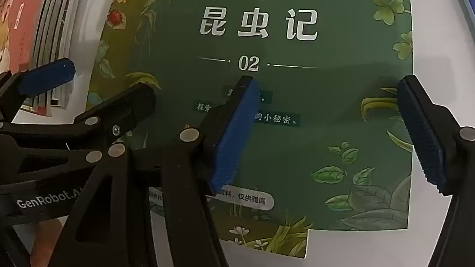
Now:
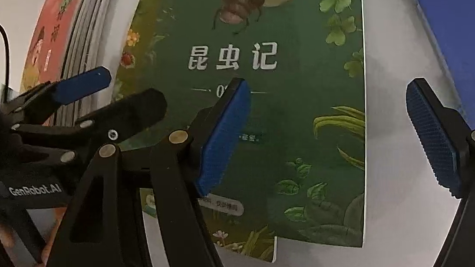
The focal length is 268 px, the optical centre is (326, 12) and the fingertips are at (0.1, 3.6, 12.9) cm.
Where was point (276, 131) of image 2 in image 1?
[316, 112]
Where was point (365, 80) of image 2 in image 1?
[413, 63]
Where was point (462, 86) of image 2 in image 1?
out of view
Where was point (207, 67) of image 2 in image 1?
[226, 33]
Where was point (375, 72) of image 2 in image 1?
[423, 55]
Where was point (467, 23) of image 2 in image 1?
out of view
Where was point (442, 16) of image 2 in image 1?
out of view
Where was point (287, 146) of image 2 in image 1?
[330, 129]
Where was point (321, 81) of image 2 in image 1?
[369, 60]
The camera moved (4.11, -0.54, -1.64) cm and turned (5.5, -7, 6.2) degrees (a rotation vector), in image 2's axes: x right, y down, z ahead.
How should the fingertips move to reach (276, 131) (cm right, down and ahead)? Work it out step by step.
Same point in image 1: (316, 112)
Lens distortion: large, but it has little effect on this depth
Without the rotation = (316, 112) rotated by (-5.5, 7, -6.2) degrees = (362, 142)
Disparity in x = 362 - 276 = 86 px
Pixels from centre = 362 - 326 = 36 px
Depth = (focal length · move right - pixels from centre · move ahead) / disparity = (268 · 4.11 - 36 · (-1.64)) / 86 = (1101.48 - (-59.04)) / 86 = 1160.52 / 86 = 13.5 cm
Right of the camera ≈ -2.7 cm
Down from the camera ≈ 6.5 cm
Offset = (right, down, depth) - fingertips = (-2.7, 6.5, 13.5) - (0.1, 3.6, 12.9) = (-2.8, 2.9, 0.6) cm
Between the fingers? no
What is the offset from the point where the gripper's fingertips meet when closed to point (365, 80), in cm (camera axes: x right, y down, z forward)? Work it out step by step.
Same point in image 1: (413, 63)
Lens distortion: small
Without the rotation = (413, 63) rotated by (-5.5, 7, -6.2) degrees = (460, 81)
Disparity in x = 460 - 365 = 95 px
Pixels from centre = 460 - 326 = 134 px
Depth = (focal length · move right - pixels from centre · move ahead) / disparity = (268 · 4.11 - 134 · (-1.64)) / 95 = (1101.48 - (-219.76)) / 95 = 1321.24 / 95 = 13.9 cm
Right of the camera = (x - centre x) · depth / focal length = (365 - 326) · 13.9 / 268 = 2.0 cm
Down from the camera = (y - centre y) · depth / focal length = (80 - 12) · 13.9 / 268 = 3.5 cm
Offset = (right, down, depth) - fingertips = (2.0, 3.5, 13.9) - (0.1, 3.6, 12.9) = (1.9, -0.1, 1.0) cm
Between the fingers? maybe
